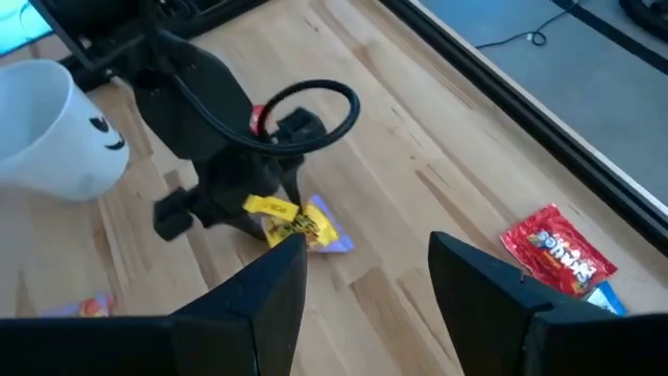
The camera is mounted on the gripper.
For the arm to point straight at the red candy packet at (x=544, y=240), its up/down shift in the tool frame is 112 millimeters down.
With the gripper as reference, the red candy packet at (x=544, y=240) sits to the right.
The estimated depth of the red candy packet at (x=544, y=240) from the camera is 336 millimeters.
